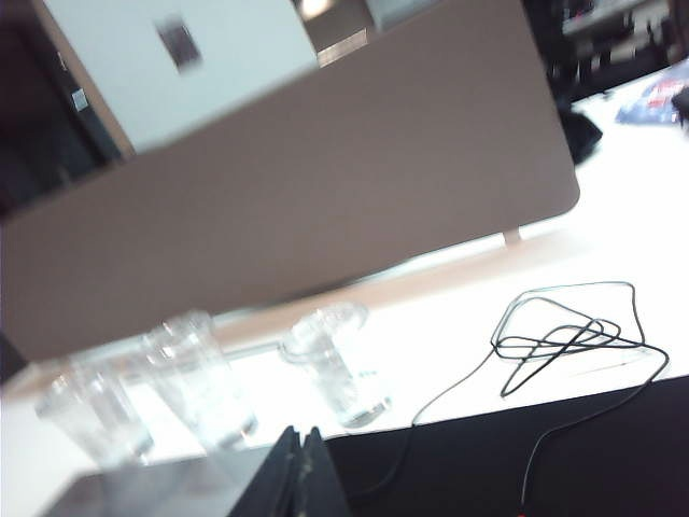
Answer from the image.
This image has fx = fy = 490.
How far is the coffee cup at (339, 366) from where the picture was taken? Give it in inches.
17.6in.
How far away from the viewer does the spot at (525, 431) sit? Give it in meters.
0.397m.
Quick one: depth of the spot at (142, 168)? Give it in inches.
31.3in.
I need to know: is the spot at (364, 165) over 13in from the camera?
Yes.
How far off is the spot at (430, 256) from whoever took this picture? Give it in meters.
0.814m.
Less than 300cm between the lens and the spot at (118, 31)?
Yes.
